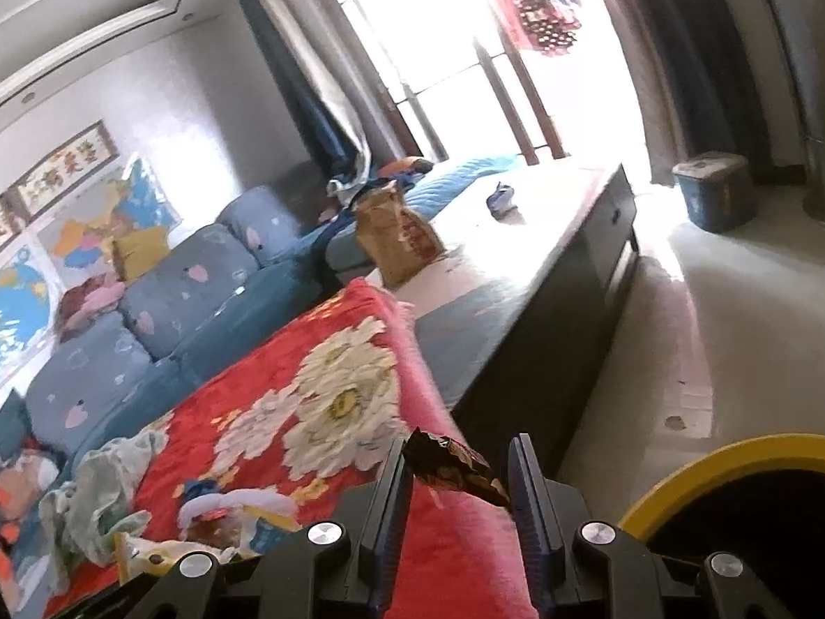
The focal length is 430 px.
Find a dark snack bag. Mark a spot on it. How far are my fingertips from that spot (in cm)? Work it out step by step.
Where the fingertips would meet: pixel (458, 471), depth ≈ 12.9 cm
Dark snack bag: pixel (441, 463), depth ≈ 11.8 cm
Forward = object depth − fingertip depth = 11.8 − 12.9 = -1.1 cm
Right of the fingertips ≈ -0.5 cm
Down from the fingertips ≈ -0.5 cm
Distance = √(forward² + right² + down²) = √((-1.1)² + (-0.5)² + (-0.5)²) = 1.3 cm
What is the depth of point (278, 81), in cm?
235.3
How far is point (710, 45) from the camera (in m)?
1.138
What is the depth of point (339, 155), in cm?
249.3
